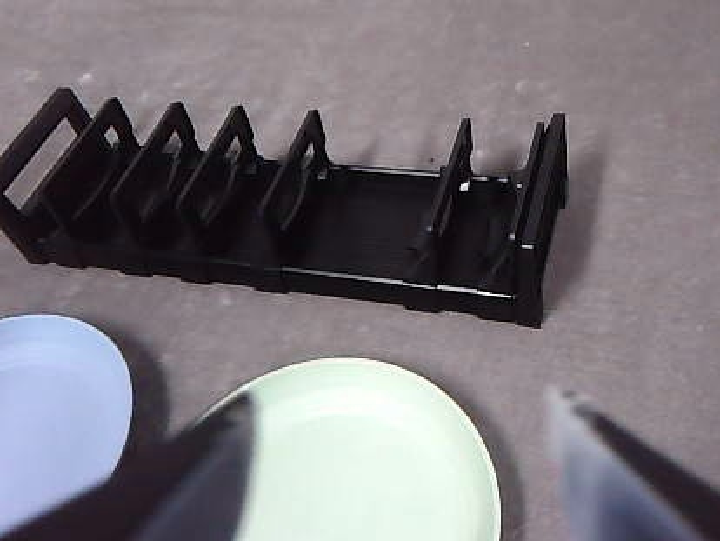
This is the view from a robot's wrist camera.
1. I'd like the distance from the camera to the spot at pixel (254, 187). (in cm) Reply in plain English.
Seen from the camera, the spot at pixel (254, 187) lies at a depth of 61.8 cm.
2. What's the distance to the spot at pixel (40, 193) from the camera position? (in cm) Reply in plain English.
Measured from the camera, the spot at pixel (40, 193) is 58.5 cm away.
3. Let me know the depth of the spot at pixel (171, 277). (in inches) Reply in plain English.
In this image, the depth of the spot at pixel (171, 277) is roughly 23.4 in.
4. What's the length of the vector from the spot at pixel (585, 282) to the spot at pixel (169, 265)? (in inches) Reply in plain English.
The segment joining the spot at pixel (585, 282) and the spot at pixel (169, 265) has a length of 11.7 in.
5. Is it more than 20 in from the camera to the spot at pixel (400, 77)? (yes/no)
yes
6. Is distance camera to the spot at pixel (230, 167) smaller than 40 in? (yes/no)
yes
